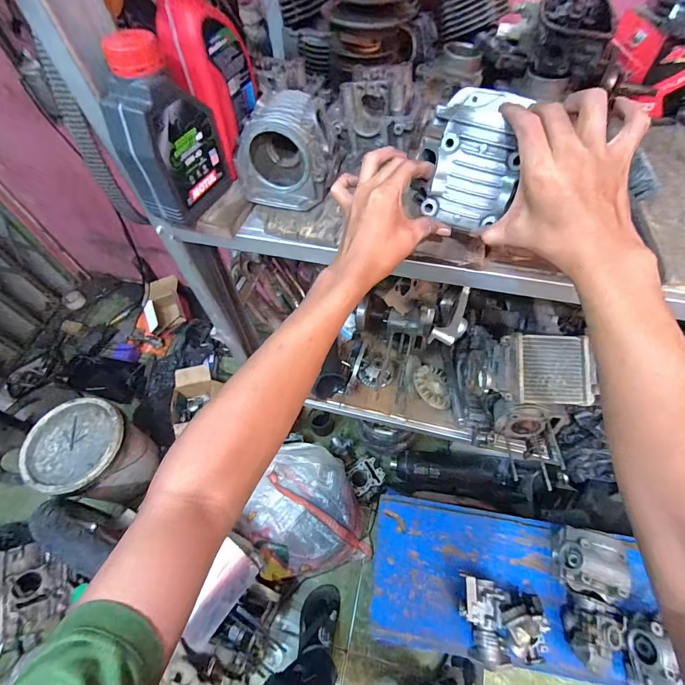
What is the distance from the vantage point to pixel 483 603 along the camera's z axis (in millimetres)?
708

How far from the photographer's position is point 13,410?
151.2 centimetres

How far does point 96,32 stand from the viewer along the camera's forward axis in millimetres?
390

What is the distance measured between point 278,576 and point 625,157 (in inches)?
46.44

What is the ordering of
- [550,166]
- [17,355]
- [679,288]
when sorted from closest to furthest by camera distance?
[550,166] < [679,288] < [17,355]

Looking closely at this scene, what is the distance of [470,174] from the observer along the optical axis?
357mm

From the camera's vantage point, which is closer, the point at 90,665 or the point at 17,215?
the point at 90,665

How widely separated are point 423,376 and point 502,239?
626 mm

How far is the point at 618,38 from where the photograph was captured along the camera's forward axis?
2.110 ft

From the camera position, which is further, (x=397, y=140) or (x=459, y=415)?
(x=459, y=415)

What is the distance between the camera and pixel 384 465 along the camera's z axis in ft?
4.416

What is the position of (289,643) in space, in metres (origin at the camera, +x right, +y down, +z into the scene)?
(-0.203, 1.154, 1.382)

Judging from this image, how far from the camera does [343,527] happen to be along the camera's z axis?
1.102 metres

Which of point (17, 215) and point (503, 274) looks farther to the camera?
point (17, 215)

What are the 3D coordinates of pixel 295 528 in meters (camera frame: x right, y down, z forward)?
(-0.143, 0.562, 1.091)

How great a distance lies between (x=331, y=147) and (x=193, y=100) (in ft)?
0.573

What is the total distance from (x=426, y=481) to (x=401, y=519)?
0.422 metres

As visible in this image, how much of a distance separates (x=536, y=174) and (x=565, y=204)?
3.3 centimetres

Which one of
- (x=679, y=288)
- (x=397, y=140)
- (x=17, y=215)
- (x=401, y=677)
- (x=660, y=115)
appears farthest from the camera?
(x=17, y=215)

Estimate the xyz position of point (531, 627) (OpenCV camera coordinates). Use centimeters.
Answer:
(34.4, 52.1, 65.8)

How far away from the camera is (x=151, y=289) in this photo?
1.651 metres

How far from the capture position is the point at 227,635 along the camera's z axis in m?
0.875

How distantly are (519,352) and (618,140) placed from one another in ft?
1.561
